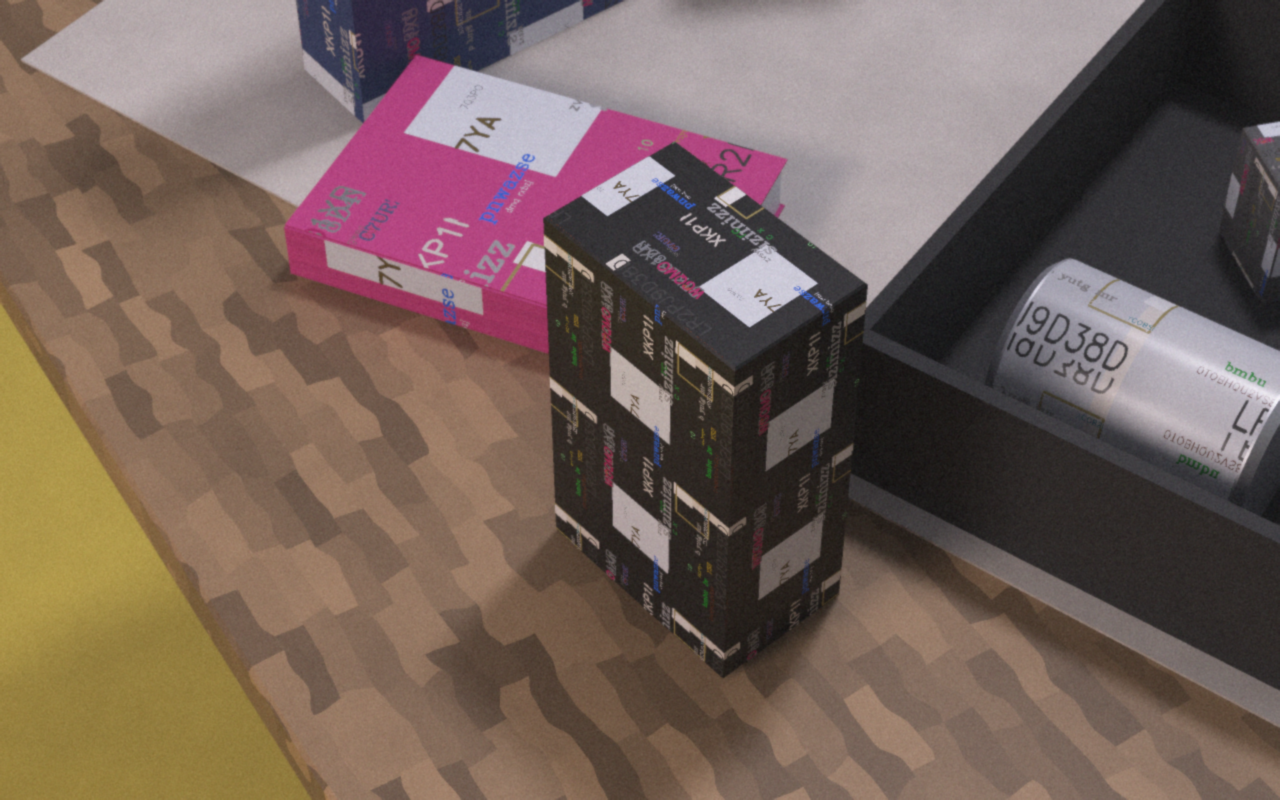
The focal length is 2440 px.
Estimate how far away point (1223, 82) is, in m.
1.123
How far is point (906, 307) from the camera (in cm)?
95.2
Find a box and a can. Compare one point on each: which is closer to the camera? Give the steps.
Box: at (701, 402), depth ≈ 81.5 cm
Can: at (1146, 380), depth ≈ 91.5 cm
Comparison: 81.5 < 91.5
Closer to the camera: box
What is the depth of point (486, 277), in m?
1.015
